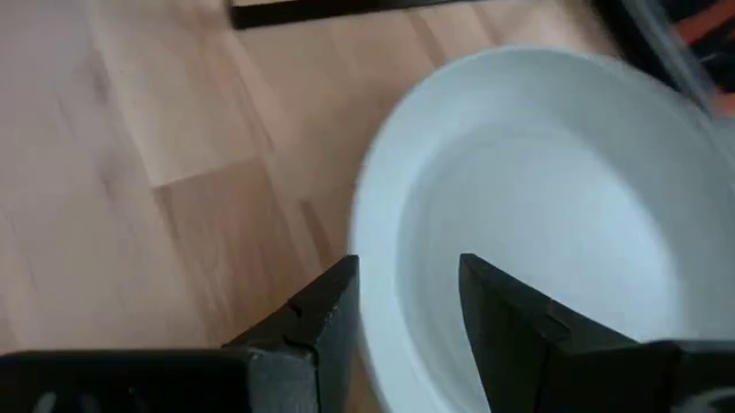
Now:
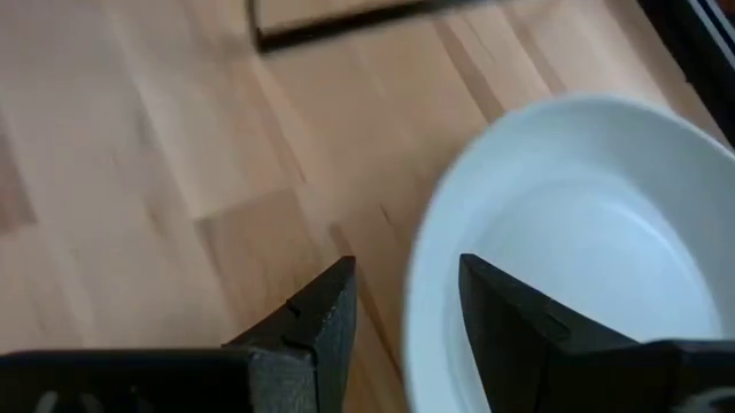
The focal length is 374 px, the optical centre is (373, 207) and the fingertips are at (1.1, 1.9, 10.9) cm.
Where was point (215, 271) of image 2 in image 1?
[175, 246]
